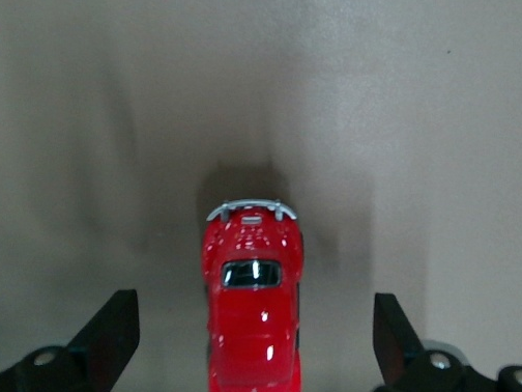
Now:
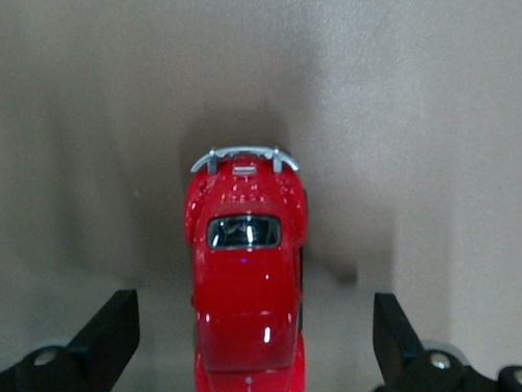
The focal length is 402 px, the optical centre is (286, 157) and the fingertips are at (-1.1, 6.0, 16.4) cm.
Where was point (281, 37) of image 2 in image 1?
[281, 107]
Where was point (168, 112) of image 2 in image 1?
[186, 165]
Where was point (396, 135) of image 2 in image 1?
[379, 186]
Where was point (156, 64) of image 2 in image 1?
[176, 125]
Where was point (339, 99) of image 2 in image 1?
[330, 156]
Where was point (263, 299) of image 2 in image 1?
[267, 328]
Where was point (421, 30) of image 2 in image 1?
[400, 101]
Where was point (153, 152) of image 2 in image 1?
[174, 198]
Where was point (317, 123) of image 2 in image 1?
[312, 176]
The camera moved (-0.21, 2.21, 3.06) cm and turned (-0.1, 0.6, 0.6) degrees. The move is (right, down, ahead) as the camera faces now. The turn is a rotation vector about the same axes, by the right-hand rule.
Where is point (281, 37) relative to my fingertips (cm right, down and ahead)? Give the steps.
Same point in image 1: (281, 107)
Lens distortion: small
Without the rotation = (281, 107) rotated by (0.1, -0.6, -0.6) degrees = (276, 106)
Shift in y = 106 - 37 = 69 px
Pixels from centre = 106 - 157 = -51 px
Depth = (focal length × move down - pixels from centre × move ahead) / shift = (402 × 2.21 - (-51) × 3.06) / 69 = (888.42 - (-156.06)) / 69 = 1044.48 / 69 = 15.1 cm
Right of the camera = (x - centre x) × depth / focal length = (281 - 286) × 15.1 / 402 = -0.2 cm
Down from the camera = (y - centre y) × depth / focal length = (37 - 157) × 15.1 / 402 = -4.5 cm
Offset = (right, down, depth) - fingertips = (-0.2, -4.5, 15.1) - (-1.1, 6.0, 16.4) = (0.9, -10.5, -1.3) cm
If I closed now, would that point be between the fingertips? no
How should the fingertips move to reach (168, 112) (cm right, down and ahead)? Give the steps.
Same point in image 1: (186, 165)
Lens distortion: small
Without the rotation = (186, 165) rotated by (0.1, -0.6, -0.6) degrees = (182, 165)
Shift in y = 165 - 112 = 53 px
Pixels from centre = 165 - 157 = 8 px
Depth = (focal length × move down - pixels from centre × move ahead) / shift = (402 × 2.21 - 8 × 3.06) / 53 = (888.42 - 24.48) / 53 = 863.94 / 53 = 16.3 cm
Right of the camera = (x - centre x) × depth / focal length = (168 - 286) × 16.3 / 402 = -4.8 cm
Down from the camera = (y - centre y) × depth / focal length = (112 - 157) × 16.3 / 402 = -1.8 cm
Offset = (right, down, depth) - fingertips = (-4.8, -1.8, 16.3) - (-1.1, 6.0, 16.4) = (-3.7, -7.8, -0.1) cm
If I closed now, would that point be between the fingertips? no
